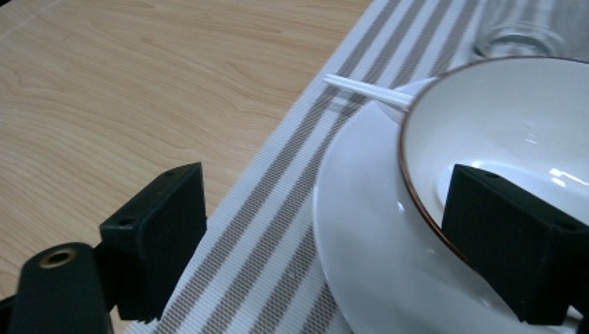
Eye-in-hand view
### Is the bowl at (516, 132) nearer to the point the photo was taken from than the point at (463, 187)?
No

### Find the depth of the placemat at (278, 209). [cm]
Estimated at 19.1 cm.

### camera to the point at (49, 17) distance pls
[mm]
Depth: 379 mm.

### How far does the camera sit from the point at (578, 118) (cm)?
14.2 cm, roughly.

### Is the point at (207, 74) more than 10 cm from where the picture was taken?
Yes

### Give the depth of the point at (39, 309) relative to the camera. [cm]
Maybe 4.9 cm.

